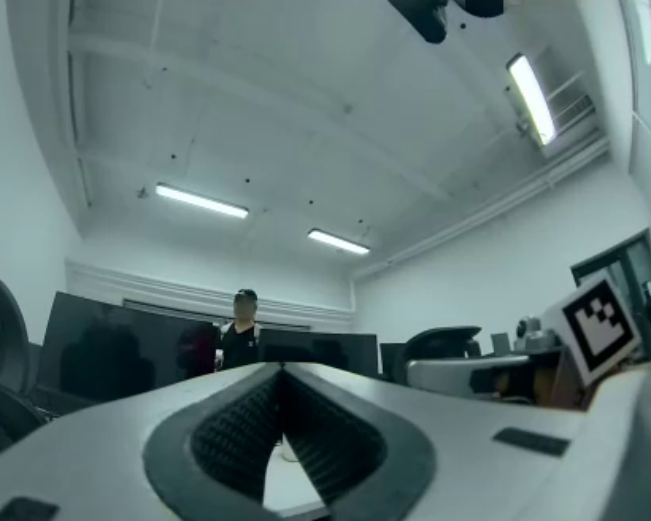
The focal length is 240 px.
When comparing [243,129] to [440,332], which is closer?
[440,332]

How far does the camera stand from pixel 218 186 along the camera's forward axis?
125.63 inches

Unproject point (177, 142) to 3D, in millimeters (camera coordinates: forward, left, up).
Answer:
(2407, 1821, 1497)

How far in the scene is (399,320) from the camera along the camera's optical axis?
443.6 cm

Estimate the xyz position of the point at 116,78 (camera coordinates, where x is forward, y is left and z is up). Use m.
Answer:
(1.502, 2.127, 1.947)

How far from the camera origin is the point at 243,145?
264.0 cm

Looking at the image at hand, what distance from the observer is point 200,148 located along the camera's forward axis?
256.5cm

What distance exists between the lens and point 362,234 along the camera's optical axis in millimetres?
4644

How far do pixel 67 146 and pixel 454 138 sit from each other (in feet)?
16.561

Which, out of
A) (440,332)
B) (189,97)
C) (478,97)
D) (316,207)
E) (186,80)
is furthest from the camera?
(316,207)

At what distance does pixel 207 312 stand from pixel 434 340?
3854 mm

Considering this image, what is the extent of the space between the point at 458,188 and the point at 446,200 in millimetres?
271

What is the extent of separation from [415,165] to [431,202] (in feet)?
3.105

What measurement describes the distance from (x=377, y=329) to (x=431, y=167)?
3081mm

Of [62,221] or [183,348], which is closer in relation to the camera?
[183,348]

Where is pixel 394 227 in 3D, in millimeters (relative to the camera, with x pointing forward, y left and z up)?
(4505, -1304, 596)

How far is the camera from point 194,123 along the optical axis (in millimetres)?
2236

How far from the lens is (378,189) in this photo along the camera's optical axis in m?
3.612

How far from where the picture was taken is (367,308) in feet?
16.442

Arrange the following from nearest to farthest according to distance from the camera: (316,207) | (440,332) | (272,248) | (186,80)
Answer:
1. (440,332)
2. (186,80)
3. (316,207)
4. (272,248)

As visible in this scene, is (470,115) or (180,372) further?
(470,115)

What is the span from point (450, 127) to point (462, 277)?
7.346 feet

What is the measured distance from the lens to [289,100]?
212.3 centimetres
